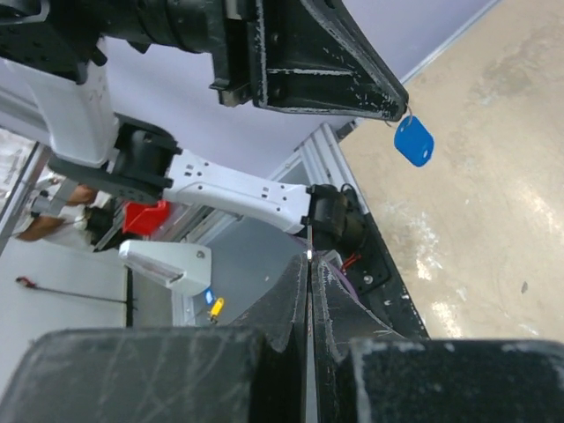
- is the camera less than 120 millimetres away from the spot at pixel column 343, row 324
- yes
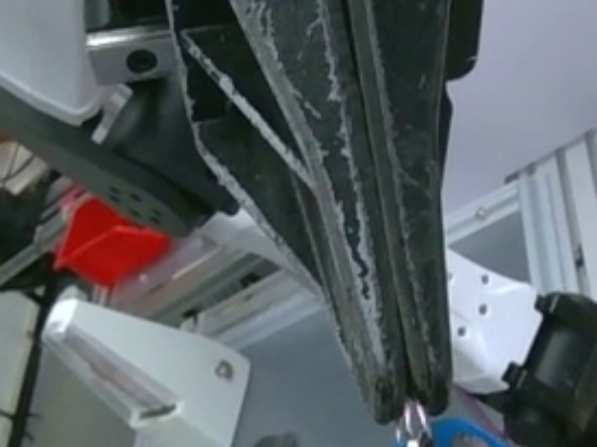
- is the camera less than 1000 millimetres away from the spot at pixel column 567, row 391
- yes
